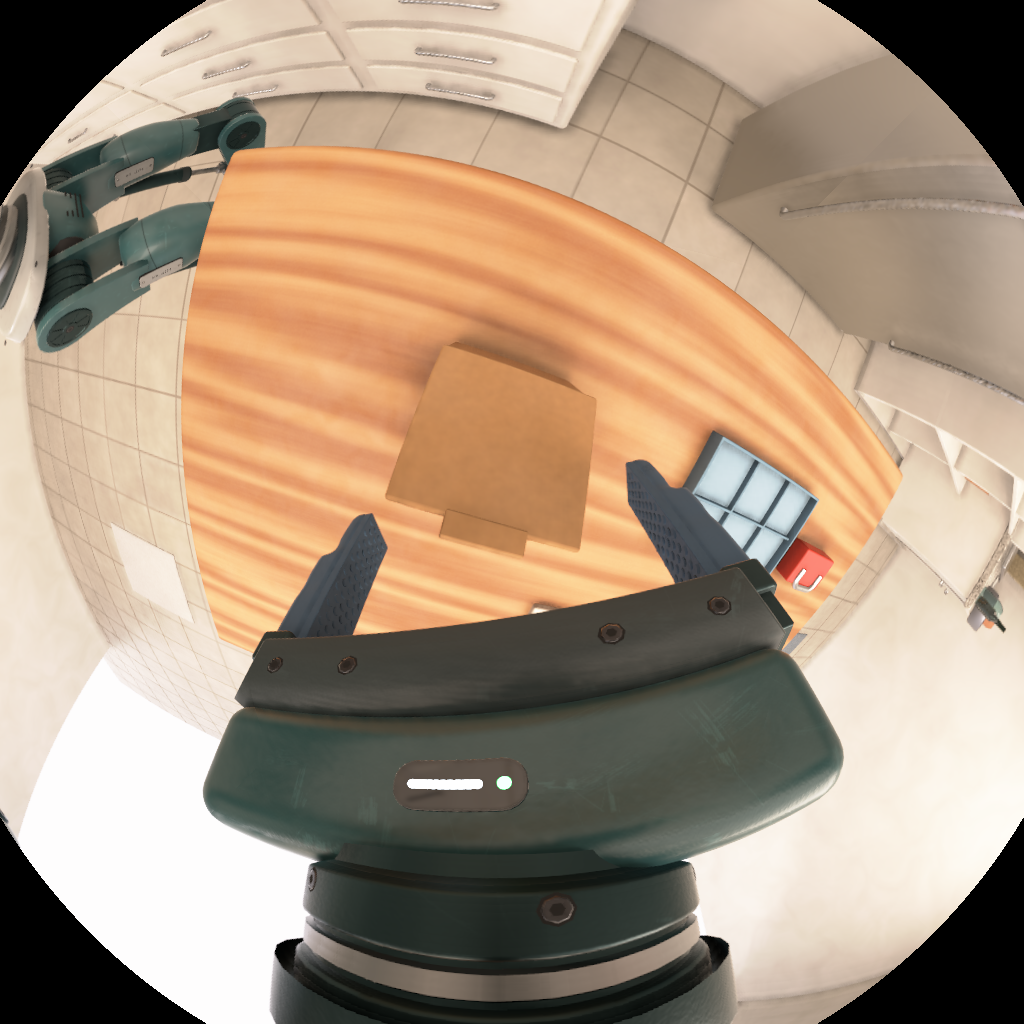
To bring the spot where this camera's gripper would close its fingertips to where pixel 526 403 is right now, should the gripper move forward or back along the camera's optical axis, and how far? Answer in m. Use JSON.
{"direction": "forward", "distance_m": 0.019}

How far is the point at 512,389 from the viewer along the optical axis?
17.2cm

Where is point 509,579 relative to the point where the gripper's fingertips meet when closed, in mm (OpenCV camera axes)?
(3, 67, 189)

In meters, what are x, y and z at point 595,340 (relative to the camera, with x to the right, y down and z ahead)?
(0.061, -0.125, 0.236)

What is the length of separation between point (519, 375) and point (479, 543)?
90 millimetres

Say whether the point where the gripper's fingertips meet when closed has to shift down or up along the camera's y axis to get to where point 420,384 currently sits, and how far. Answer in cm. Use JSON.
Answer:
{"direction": "up", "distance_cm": 9.1}

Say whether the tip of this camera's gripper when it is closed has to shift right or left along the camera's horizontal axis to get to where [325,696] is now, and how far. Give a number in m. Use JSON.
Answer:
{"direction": "left", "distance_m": 0.029}

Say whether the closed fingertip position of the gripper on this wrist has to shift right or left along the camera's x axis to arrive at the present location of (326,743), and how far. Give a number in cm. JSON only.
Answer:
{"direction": "left", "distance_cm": 2.5}

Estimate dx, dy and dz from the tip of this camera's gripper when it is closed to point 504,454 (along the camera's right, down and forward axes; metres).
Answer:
(0.002, -0.024, 0.007)

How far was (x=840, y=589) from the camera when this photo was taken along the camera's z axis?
1.679 m

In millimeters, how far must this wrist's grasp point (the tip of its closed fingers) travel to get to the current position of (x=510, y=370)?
74

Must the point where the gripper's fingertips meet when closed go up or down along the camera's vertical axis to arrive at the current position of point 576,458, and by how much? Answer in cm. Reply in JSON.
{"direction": "up", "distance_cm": 2.4}

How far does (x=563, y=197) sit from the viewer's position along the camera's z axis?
18.1 cm

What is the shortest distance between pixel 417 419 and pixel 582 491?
0.083m

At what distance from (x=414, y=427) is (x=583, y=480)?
8.2cm

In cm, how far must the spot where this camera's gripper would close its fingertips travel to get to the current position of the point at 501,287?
16.5

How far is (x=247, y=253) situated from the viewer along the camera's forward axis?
0.572ft

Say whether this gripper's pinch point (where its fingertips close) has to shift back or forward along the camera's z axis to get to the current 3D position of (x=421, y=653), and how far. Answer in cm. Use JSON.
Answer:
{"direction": "back", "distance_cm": 9.1}

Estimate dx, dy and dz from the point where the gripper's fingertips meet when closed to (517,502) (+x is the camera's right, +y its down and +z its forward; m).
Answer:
(0.008, -0.002, 0.003)

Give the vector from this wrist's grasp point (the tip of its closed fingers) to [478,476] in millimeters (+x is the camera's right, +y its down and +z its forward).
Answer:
(-9, -13, 1)
